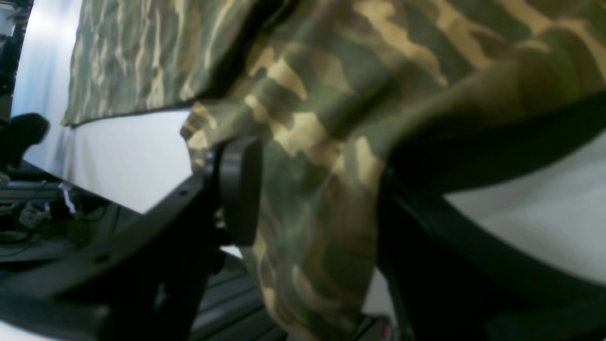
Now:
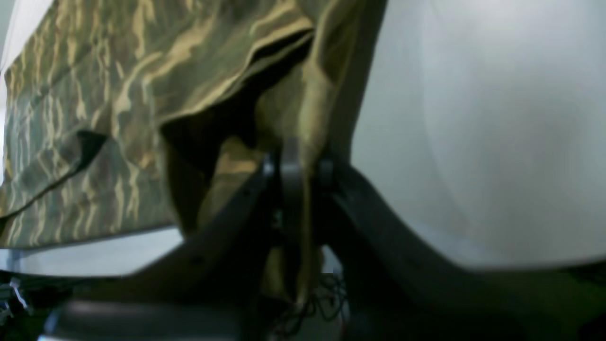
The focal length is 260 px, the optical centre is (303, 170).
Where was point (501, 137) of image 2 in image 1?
out of view
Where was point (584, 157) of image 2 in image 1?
out of view
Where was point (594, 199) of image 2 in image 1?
out of view
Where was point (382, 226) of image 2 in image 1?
on the gripper
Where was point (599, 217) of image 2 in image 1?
out of view
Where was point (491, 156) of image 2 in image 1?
out of view
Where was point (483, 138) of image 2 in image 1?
out of view
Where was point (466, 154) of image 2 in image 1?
out of view
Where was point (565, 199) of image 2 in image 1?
out of view
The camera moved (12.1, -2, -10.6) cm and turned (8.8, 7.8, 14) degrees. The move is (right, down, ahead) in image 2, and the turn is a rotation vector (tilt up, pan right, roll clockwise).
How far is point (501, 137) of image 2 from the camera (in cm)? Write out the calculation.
In image 1: out of view, so can't triangulate
Estimated depth ≈ 11.3 cm
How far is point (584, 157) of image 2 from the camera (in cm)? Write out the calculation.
In image 1: out of view, so can't triangulate
Estimated depth ≈ 10.0 cm
